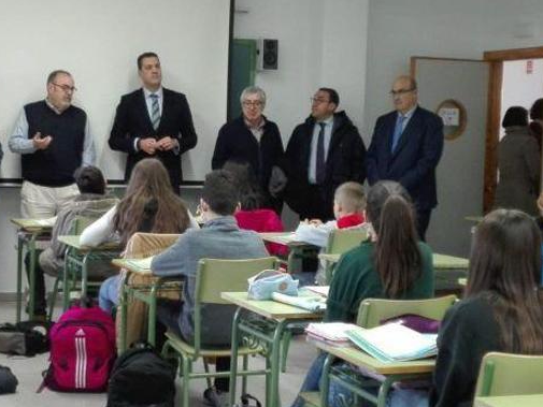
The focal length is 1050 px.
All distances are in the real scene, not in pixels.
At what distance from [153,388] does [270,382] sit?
0.56 meters

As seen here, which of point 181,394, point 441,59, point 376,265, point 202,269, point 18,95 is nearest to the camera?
point 376,265

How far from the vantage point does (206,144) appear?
8.70 m

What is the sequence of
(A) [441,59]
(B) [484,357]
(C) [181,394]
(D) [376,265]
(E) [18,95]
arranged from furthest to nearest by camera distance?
(A) [441,59]
(E) [18,95]
(C) [181,394]
(D) [376,265]
(B) [484,357]

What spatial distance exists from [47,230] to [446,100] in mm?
4406

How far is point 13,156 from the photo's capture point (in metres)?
8.04

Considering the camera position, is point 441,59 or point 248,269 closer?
point 248,269

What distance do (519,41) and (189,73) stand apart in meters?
3.22

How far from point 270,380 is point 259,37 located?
517 cm

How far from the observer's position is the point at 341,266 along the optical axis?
3831mm

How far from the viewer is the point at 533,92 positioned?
10706 mm

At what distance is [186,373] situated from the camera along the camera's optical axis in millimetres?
4508

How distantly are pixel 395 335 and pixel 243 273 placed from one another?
1.46 metres

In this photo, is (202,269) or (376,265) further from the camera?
(202,269)

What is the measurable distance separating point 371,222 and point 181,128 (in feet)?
15.2

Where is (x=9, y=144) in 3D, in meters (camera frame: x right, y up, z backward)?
(-1.99, 0.45, -7.85)

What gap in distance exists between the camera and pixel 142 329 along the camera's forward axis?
5.25 metres

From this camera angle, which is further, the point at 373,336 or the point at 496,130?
the point at 496,130

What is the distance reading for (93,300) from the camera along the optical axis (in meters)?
6.19

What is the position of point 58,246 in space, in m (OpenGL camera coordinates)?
(-1.32, -0.27, -6.47)

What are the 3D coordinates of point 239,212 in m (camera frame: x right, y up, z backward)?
(-0.21, -0.06, -6.82)

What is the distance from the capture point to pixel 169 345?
516 centimetres

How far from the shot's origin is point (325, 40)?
29.0 ft
